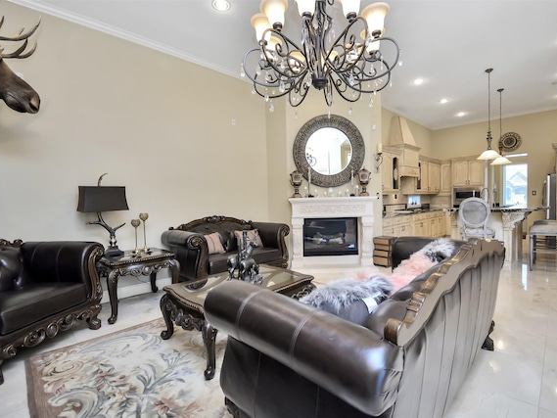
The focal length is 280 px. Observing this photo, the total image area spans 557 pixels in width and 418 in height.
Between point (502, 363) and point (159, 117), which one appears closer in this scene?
point (502, 363)

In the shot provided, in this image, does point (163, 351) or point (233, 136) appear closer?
point (163, 351)

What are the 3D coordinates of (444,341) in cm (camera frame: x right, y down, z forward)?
(68, 54, 110)

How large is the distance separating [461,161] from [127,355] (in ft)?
27.8

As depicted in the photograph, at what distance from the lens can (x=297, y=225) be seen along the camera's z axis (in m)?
4.72

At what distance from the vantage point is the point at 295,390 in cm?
100

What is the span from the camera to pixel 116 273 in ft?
9.21

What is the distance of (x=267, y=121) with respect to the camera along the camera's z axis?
5032 mm

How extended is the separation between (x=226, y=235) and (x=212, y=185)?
33.0 inches

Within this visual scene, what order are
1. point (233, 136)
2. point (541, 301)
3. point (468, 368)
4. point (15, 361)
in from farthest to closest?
1. point (233, 136)
2. point (541, 301)
3. point (15, 361)
4. point (468, 368)

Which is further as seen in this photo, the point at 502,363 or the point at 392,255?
the point at 392,255

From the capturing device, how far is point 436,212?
7.05 meters

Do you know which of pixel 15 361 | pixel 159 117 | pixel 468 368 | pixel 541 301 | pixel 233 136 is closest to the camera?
pixel 468 368

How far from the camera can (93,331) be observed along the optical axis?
2625 mm

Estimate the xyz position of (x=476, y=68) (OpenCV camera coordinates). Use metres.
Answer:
(3.25, -2.31, 4.37)

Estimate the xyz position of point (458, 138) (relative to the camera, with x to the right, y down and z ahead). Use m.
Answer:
(5.22, -2.04, 7.74)

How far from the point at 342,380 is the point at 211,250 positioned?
3136 millimetres

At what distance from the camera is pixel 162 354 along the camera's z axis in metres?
2.17

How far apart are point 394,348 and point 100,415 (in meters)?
1.76

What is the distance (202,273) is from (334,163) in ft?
9.79

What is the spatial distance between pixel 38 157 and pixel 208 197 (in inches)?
77.4

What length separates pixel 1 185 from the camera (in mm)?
2754

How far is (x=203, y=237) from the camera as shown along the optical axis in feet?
10.7
